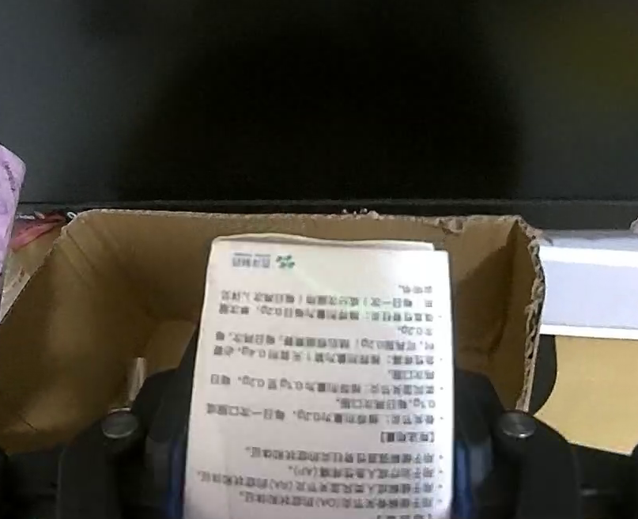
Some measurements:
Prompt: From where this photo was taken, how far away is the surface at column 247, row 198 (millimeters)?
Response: About 230 mm

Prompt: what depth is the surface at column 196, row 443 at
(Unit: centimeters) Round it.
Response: About 7 cm

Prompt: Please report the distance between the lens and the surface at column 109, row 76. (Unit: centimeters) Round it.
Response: About 19 cm

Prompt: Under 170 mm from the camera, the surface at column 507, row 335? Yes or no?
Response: No

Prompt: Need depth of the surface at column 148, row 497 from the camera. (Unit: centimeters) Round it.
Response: About 7 cm

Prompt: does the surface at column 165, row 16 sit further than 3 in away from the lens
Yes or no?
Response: Yes

